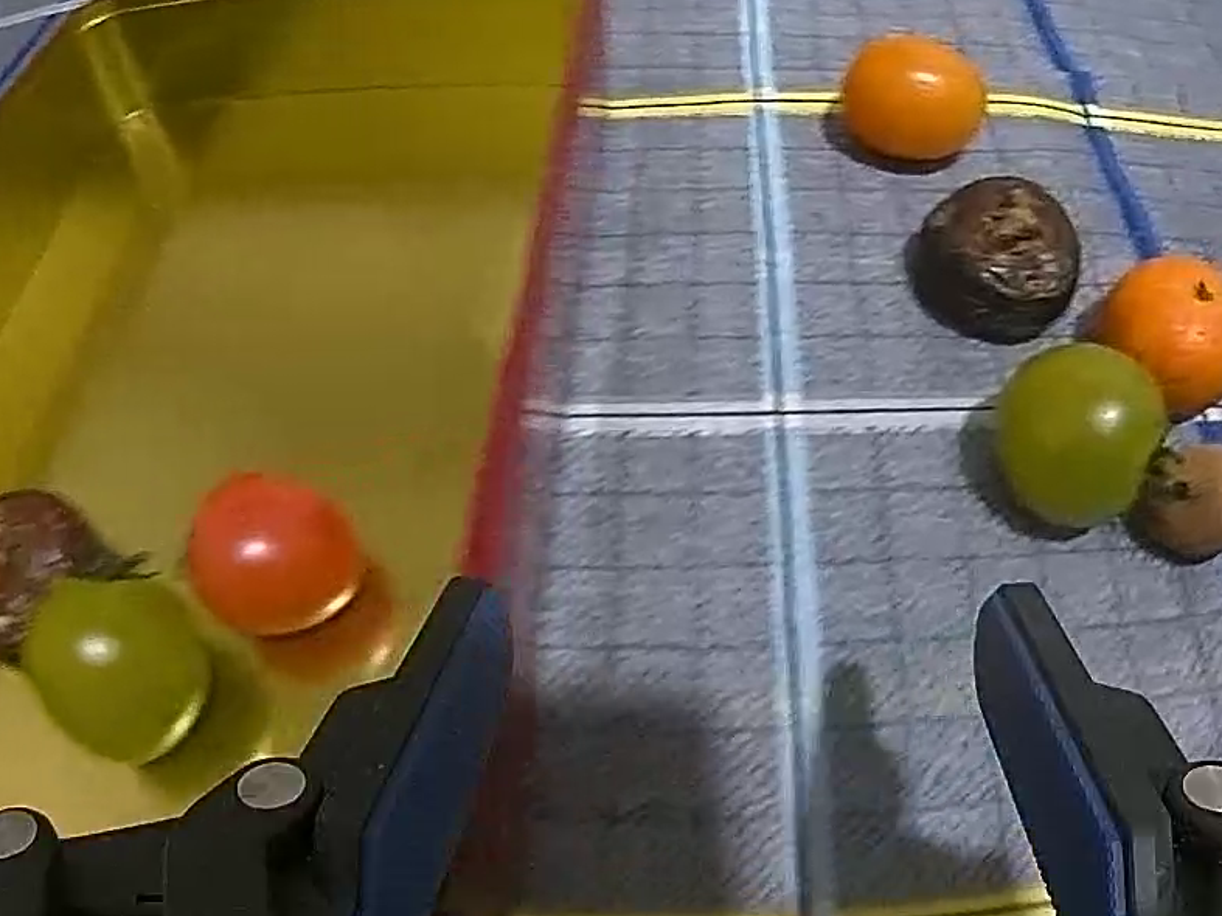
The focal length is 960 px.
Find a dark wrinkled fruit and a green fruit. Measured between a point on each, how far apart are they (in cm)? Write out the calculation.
Dark wrinkled fruit: at (997, 253), depth ≈ 21.2 cm
Green fruit: at (1075, 413), depth ≈ 17.3 cm
Gap in the image plane ≈ 3.4 cm
Depth gap = 21.2 − 17.3 = 3.9 cm
Straight-line distance = √(gap in the image plane² + depth gap²) = √(3.4² + 3.9²) = 5.2 cm
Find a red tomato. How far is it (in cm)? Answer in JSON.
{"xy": [272, 561], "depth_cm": 15.5}
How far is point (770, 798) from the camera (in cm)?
15.7
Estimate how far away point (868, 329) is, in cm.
22.5
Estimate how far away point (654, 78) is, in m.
0.28
